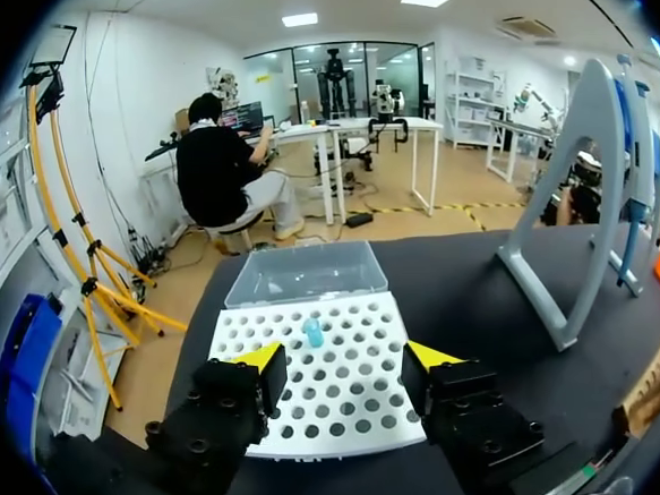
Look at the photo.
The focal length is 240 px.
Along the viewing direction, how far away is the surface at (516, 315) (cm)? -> That's 19.4 centimeters.
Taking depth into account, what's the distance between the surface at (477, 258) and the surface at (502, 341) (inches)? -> It comes to 5.0 inches.
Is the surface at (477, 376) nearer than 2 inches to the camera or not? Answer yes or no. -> No
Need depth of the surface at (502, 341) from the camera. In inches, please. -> Around 6.9 inches.
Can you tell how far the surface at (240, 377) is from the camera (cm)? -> About 8.0 centimeters from the camera.
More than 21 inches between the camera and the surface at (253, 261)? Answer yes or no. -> No
